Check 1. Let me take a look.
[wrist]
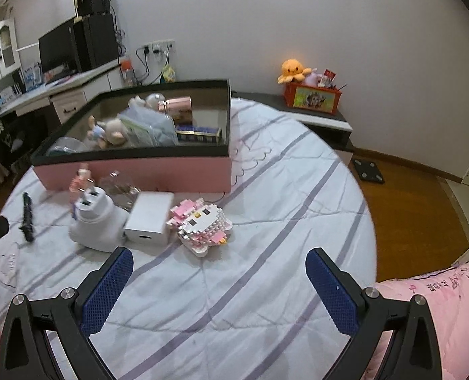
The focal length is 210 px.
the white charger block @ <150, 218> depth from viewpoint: 6.8 in
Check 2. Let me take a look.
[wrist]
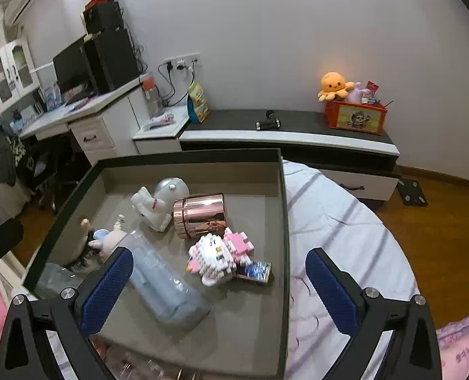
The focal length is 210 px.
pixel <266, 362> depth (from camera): 5.0 in
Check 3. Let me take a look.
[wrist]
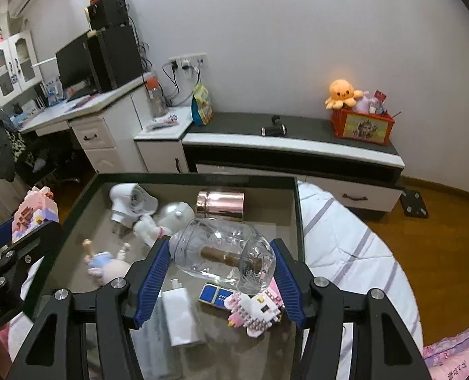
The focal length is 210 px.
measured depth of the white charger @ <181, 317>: 5.3 in
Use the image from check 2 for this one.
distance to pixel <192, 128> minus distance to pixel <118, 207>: 32.8 in
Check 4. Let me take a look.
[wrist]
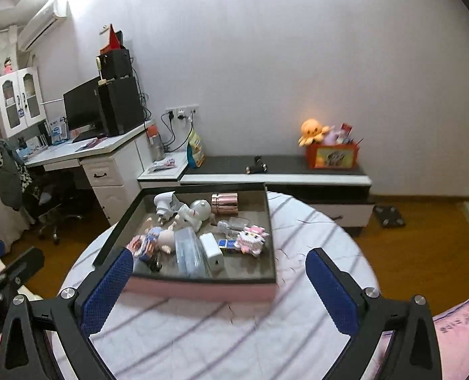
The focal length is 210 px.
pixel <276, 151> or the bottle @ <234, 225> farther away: pixel <276, 151>
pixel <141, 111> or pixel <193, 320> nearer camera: pixel <193, 320>
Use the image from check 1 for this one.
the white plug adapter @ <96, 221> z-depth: 5.7 in
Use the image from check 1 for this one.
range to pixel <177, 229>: 6.9 in
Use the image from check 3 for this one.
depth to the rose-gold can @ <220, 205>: 8.5 in
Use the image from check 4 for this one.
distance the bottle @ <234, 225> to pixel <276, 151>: 44.5 in
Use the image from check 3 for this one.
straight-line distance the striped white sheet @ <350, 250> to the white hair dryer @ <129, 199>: 10.6 in
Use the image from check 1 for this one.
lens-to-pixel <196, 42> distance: 42.0 in
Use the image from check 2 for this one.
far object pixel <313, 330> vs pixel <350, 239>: pixel <350, 239>
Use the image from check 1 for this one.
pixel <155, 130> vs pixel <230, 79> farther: pixel <230, 79>
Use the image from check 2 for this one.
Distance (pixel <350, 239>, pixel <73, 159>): 78.8 in
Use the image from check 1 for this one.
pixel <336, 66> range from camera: 42.6 in
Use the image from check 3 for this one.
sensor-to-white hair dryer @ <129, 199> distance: 9.1 in
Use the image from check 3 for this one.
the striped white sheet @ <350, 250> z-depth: 8.1 in
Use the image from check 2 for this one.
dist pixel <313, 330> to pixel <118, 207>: 11.6 in
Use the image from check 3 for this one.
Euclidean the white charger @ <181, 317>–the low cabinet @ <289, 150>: 34.1 in
